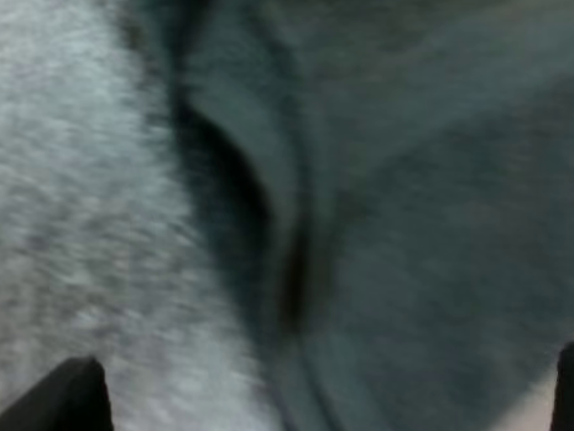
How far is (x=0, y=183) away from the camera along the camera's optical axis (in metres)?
0.129

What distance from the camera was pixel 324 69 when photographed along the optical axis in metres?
0.171

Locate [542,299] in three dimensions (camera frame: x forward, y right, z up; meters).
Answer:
(0.229, 0.078, -0.026)

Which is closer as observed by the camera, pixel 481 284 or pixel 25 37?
pixel 25 37

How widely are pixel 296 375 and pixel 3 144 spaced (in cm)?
8.1

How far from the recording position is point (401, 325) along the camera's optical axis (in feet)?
0.626

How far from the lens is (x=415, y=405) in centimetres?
19.6

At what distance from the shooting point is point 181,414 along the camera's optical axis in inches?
6.00

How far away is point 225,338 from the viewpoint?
0.159 m

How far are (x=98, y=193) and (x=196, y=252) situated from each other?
0.079ft

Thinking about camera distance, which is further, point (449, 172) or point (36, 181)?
point (449, 172)

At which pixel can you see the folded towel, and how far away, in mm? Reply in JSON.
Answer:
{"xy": [423, 191], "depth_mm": 193}

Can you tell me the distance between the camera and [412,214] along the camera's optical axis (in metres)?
0.191

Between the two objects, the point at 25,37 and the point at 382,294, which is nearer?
the point at 25,37

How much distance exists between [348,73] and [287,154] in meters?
0.026

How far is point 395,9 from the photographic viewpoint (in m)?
0.184

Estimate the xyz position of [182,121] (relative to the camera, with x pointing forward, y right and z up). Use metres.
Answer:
(0.150, -0.021, 0.019)
